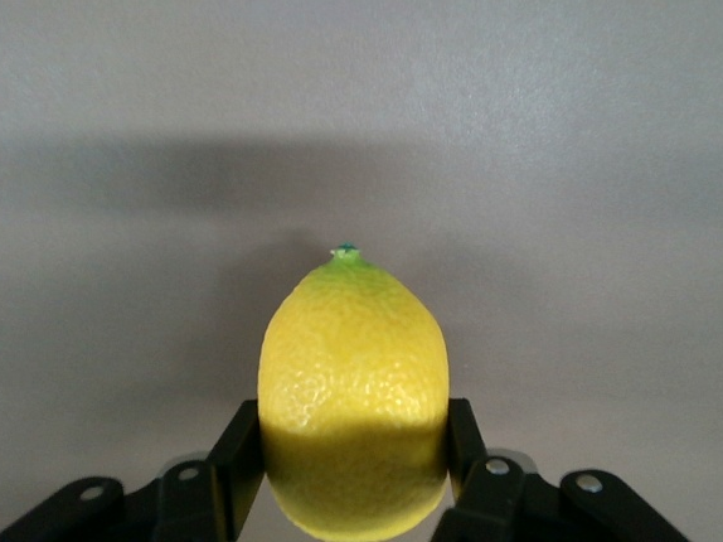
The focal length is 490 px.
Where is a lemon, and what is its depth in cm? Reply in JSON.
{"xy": [353, 391], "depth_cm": 13.1}
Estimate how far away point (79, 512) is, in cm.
9.8
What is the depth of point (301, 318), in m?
0.147
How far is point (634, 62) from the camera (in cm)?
19.5
